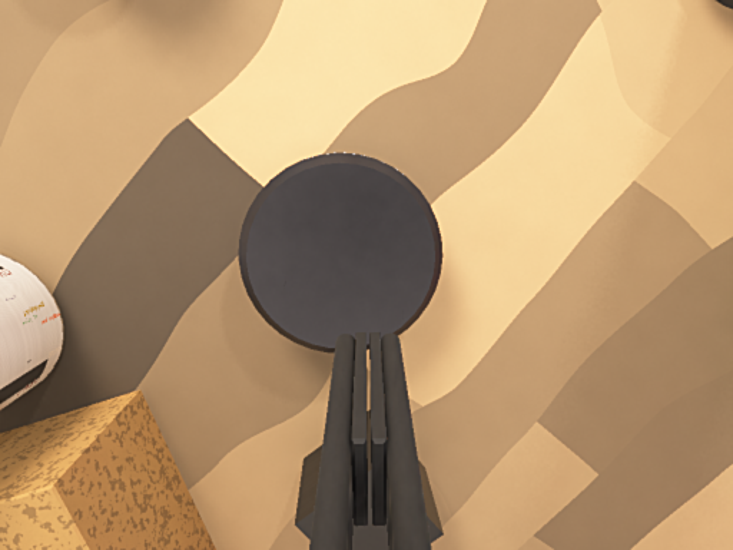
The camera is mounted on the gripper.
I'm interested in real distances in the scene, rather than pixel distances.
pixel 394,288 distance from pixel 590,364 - 126 mm
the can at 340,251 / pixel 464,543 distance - 194 mm
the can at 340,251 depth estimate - 185 mm
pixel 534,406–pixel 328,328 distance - 128 mm
